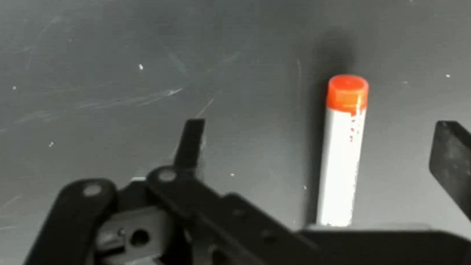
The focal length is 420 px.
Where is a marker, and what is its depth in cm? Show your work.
Location: (345, 154)
Opposite edges: (322, 149), (361, 153)
Span in the image = sqrt((361 - 322)^2 + (153 - 149)^2) = 39 px
Physical span ≈ 1.7 cm
Depth = focal length * physical span / span in the image = 420 * 1.7 / 39 = 18.3 cm
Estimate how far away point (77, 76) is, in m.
0.167
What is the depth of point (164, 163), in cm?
19.3
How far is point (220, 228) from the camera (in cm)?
8.7
